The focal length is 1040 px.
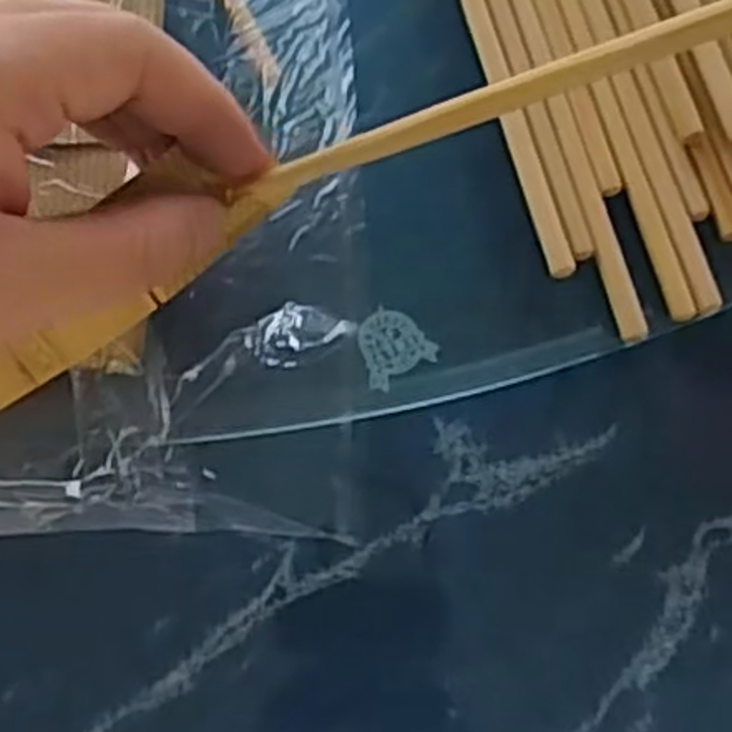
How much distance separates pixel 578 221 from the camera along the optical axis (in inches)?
12.06

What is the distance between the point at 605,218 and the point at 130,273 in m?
0.148

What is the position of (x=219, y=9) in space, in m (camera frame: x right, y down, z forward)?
(-0.046, -0.112, 0.317)

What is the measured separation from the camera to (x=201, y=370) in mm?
286

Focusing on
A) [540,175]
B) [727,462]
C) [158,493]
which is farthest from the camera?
[727,462]

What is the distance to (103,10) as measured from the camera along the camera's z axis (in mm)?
212

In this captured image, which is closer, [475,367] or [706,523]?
[475,367]

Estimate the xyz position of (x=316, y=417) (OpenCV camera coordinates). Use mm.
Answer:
(-14, 14, 285)

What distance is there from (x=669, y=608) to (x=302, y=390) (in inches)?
5.21

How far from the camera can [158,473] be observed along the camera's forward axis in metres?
0.277

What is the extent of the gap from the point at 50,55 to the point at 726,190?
0.201m

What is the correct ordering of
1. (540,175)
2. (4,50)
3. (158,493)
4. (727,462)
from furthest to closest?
(727,462)
(540,175)
(158,493)
(4,50)

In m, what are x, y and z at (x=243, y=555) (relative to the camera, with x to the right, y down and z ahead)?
(-0.038, 0.057, 0.321)

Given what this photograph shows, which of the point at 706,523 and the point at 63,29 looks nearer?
the point at 63,29

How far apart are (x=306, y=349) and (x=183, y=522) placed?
2.24 inches

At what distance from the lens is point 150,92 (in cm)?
22.0

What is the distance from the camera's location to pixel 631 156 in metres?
0.311

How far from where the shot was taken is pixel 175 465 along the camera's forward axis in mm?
278

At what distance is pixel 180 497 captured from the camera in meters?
0.278

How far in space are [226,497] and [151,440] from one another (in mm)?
25

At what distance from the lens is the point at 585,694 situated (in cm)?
32.1

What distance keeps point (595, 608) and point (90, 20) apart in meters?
0.224
